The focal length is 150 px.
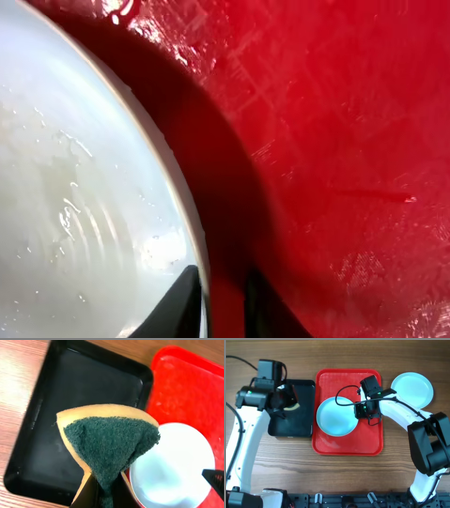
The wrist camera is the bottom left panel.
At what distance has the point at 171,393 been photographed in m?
0.321

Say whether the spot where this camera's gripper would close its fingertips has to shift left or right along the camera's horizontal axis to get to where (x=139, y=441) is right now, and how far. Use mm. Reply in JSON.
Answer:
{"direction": "right", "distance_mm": 19}

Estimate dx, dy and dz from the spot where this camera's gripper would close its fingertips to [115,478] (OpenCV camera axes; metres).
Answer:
(0.006, -0.005, -0.016)

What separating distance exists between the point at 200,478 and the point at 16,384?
41.5 centimetres

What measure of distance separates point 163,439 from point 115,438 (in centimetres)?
25.9

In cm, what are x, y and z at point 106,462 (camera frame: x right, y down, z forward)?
(-0.3, 2.0, 7.9)

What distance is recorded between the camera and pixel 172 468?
320 mm

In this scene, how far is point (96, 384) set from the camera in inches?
11.35

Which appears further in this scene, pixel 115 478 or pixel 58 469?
pixel 58 469

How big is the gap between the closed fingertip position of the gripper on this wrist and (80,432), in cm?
3.6

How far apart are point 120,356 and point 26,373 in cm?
17.2

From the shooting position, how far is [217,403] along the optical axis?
34.3 centimetres

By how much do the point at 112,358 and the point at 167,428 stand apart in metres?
0.175

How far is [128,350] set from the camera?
30.5cm

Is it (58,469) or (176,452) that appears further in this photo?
(176,452)

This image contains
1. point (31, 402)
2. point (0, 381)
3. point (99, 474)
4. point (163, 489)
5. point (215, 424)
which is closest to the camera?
point (99, 474)

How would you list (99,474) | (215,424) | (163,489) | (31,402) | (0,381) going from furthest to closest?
(215,424) > (163,489) > (0,381) > (31,402) > (99,474)

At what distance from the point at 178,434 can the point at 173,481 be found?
0.100 meters

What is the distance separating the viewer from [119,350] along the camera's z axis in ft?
0.988

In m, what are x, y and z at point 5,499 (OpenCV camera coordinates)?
(-0.187, 0.134, 0.258)

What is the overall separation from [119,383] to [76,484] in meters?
0.210

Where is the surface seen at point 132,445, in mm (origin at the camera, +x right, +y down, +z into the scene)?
(11, 11, 81)

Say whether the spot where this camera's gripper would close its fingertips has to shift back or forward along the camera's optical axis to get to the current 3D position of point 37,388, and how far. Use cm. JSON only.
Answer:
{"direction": "forward", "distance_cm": 14.2}

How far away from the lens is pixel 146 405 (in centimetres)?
27.3

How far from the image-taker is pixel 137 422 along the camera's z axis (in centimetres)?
8.2

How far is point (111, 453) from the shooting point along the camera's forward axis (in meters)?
0.079
